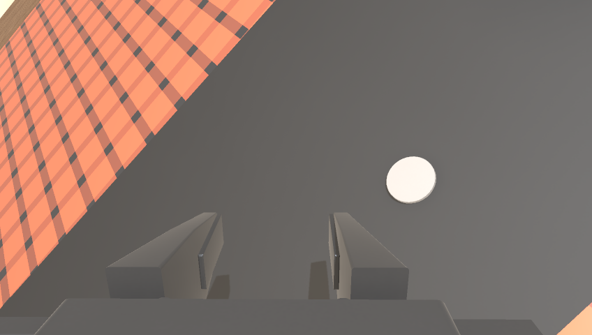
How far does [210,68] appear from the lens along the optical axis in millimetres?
287

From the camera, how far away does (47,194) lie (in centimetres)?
33.7

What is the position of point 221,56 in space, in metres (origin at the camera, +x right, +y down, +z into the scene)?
(-0.052, -0.077, 0.285)

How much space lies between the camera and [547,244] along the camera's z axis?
0.466 ft

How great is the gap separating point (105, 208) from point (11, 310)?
0.106 m

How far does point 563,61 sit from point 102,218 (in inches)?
11.02

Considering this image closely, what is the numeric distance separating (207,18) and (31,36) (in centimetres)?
33.2

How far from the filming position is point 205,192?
9.47 inches

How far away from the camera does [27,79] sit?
0.462 meters

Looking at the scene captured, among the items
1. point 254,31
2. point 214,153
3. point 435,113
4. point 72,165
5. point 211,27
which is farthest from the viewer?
point 72,165

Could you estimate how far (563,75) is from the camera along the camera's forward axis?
0.529 feet

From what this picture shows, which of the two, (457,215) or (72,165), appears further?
(72,165)

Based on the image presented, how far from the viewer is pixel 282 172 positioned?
0.216 metres

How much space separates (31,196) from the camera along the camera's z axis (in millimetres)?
350

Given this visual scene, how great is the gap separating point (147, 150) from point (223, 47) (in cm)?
9.0

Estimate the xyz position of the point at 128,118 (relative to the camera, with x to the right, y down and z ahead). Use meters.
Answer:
(-0.130, -0.038, 0.317)

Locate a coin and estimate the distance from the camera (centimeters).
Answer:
[411,179], 17.5 centimeters

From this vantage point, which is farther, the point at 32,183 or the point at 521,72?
the point at 32,183
